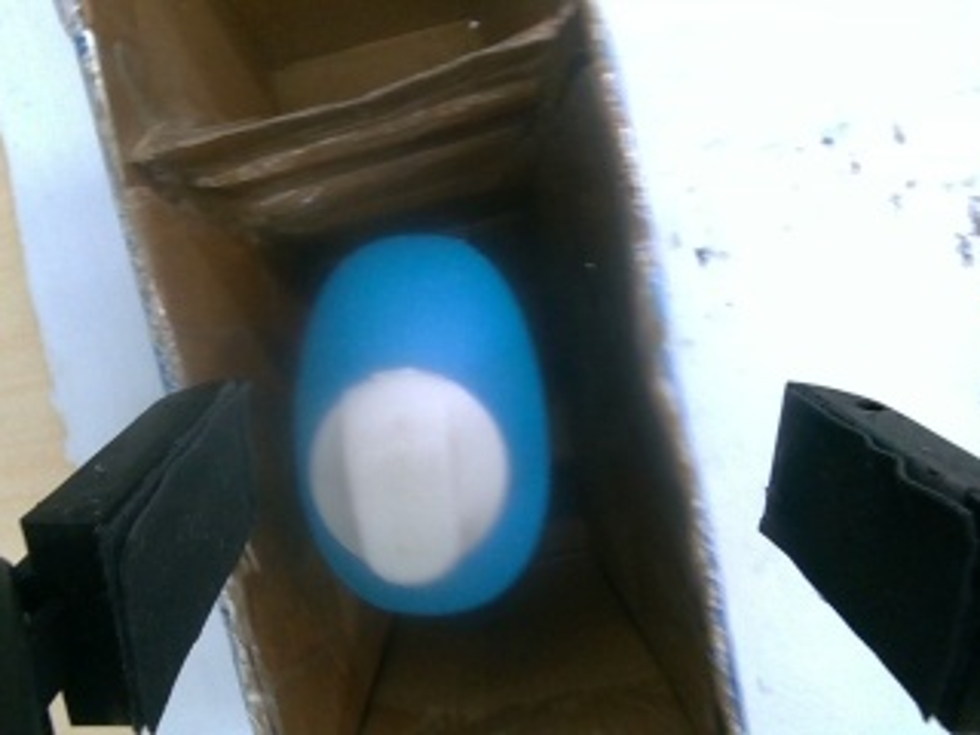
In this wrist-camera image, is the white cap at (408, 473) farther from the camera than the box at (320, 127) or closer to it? closer
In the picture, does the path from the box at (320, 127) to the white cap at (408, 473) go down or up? down
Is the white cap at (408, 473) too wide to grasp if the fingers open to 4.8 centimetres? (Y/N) N
